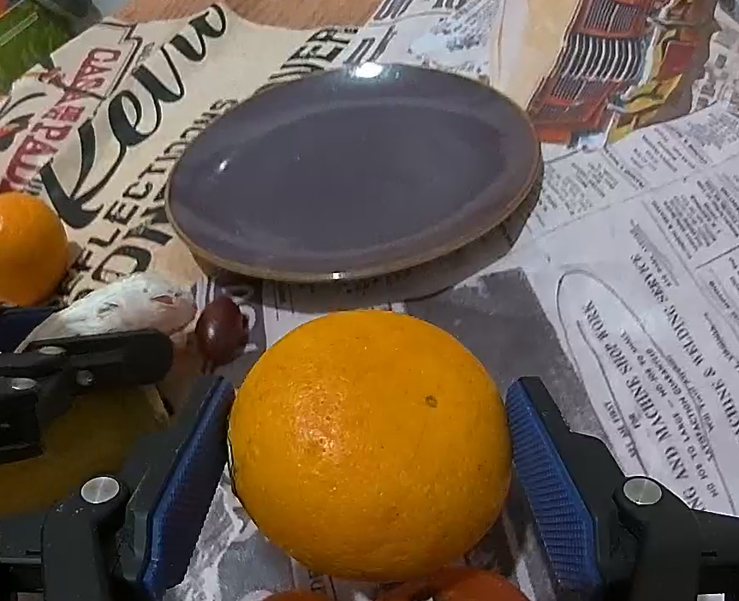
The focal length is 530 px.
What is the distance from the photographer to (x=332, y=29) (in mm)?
410

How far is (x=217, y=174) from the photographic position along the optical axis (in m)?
0.276

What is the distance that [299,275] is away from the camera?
8.07 inches

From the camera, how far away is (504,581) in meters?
0.122

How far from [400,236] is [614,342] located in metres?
0.101

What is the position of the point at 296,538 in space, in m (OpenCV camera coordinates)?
(-0.014, 0.048, 0.097)

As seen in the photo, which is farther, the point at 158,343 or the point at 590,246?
the point at 590,246

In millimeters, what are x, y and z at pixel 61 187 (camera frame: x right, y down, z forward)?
(-222, -77, 328)

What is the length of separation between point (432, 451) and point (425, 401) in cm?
1.0

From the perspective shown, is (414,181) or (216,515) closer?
(216,515)

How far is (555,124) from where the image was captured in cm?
27.0

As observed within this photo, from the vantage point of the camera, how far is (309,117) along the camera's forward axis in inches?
11.99

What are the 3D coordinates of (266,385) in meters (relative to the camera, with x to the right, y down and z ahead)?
(-0.021, 0.018, 0.107)

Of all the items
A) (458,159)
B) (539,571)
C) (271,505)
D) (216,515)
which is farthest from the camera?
(458,159)

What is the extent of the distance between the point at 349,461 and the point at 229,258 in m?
0.142

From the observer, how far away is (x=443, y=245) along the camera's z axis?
0.671 ft

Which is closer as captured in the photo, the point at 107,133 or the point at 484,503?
the point at 484,503

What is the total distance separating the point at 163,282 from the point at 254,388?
3.68 inches

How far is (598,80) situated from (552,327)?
19.3cm

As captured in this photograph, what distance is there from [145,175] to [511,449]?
0.292 metres

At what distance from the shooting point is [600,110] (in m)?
0.271

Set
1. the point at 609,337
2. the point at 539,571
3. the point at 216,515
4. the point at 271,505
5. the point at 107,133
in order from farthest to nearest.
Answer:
the point at 107,133, the point at 609,337, the point at 216,515, the point at 539,571, the point at 271,505

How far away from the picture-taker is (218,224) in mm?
246
